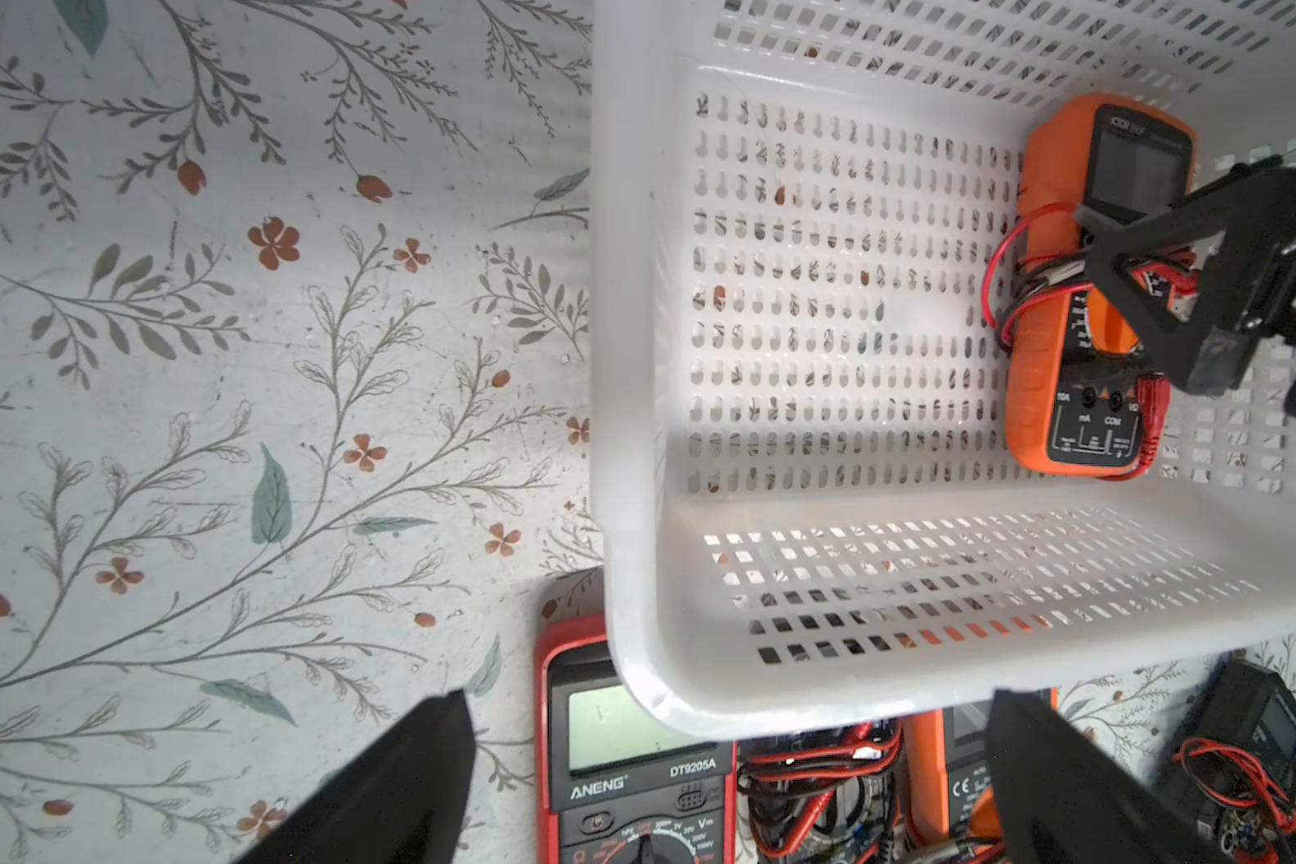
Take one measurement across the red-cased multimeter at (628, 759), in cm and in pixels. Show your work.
Actual size ≈ 8.4 cm
Opposite edges: (537, 759), (734, 759)
Apparent size = 734 − 537 = 197 px
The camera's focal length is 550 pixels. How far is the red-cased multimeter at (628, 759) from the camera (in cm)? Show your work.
Distance = focal length × actual size / apparent size = 550 × 8.4 / 197 = 23.5 cm
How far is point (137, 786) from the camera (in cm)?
20.4
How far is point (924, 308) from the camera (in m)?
0.294
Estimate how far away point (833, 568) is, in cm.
23.4
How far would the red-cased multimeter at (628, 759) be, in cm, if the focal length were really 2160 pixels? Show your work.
Distance = focal length × actual size / apparent size = 2160 × 8.4 / 197 = 92.1 cm
